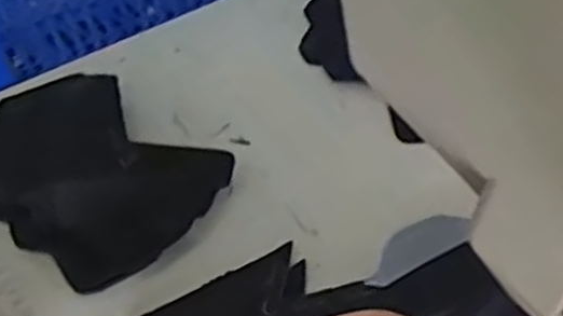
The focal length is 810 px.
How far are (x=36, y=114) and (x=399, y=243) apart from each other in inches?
11.83

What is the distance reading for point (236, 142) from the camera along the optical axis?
60.7cm

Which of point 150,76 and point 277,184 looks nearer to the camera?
point 277,184

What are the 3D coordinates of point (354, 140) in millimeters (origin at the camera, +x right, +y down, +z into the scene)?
(56, -13, 620)

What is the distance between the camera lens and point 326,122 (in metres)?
0.64

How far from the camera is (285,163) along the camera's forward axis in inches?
24.18

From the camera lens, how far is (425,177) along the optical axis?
0.58 metres

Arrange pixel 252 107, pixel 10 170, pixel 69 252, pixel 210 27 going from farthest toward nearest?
pixel 210 27 > pixel 252 107 > pixel 10 170 > pixel 69 252

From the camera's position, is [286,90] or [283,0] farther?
[283,0]

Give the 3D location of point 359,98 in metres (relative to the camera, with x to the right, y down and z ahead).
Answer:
(0.063, -0.048, 0.653)

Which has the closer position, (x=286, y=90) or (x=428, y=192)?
(x=428, y=192)

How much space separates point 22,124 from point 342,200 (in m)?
0.25

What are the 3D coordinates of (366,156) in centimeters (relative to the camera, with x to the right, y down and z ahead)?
(6.4, -0.1, 60.8)

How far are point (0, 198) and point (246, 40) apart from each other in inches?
9.64

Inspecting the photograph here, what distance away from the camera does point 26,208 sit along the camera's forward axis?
0.54m

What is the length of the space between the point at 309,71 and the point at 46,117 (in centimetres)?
20.9

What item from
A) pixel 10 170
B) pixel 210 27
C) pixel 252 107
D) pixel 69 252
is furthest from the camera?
pixel 210 27

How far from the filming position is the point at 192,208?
1.768 ft

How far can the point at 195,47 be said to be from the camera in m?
0.69

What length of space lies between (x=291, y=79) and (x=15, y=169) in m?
0.22

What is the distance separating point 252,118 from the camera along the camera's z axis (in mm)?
635

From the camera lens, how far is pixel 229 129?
2.045ft

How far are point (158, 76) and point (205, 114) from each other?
69 millimetres
